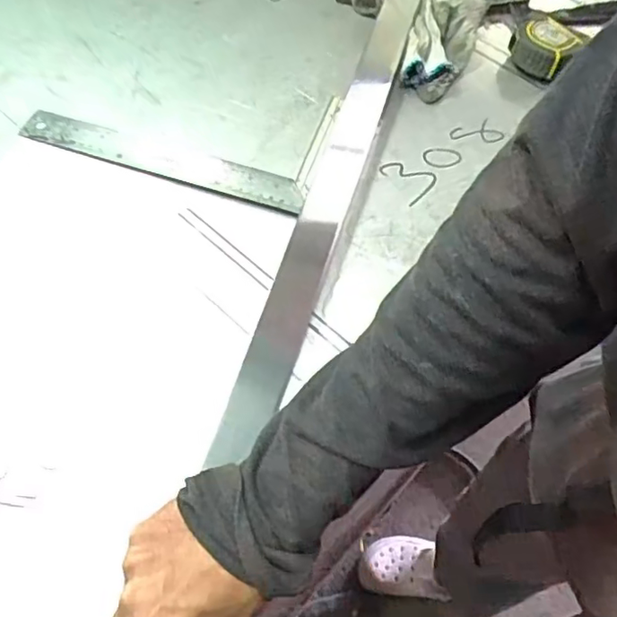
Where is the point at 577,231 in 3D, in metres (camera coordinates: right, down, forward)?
(0.123, -0.035, 0.272)

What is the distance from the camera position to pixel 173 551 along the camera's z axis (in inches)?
13.42

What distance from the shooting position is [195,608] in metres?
0.324

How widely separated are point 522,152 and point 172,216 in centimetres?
35.1

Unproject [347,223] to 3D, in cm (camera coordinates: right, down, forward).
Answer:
(3.6, -7.7, 53.9)

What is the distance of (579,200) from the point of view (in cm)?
26.6

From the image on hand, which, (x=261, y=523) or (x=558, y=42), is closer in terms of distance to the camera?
(x=261, y=523)

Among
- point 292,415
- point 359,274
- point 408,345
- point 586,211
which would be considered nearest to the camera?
point 586,211

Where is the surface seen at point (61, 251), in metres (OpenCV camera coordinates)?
(-0.249, -0.057, 0.596)

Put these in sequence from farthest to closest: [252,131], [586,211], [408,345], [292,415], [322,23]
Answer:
[322,23] > [252,131] > [292,415] > [408,345] > [586,211]

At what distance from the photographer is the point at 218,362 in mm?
516

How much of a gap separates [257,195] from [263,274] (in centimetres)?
8.0

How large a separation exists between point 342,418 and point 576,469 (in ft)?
0.844

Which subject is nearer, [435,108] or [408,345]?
[408,345]

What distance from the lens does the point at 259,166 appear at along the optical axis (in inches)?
21.91

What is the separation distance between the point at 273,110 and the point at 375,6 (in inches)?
7.42

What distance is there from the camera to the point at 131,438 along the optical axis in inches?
23.01

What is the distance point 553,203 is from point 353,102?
1.174 feet

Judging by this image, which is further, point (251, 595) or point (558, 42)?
point (558, 42)

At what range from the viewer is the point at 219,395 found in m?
0.516

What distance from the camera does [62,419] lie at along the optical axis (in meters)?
0.601

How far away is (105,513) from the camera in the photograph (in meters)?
0.574

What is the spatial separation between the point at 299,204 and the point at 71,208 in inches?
9.05
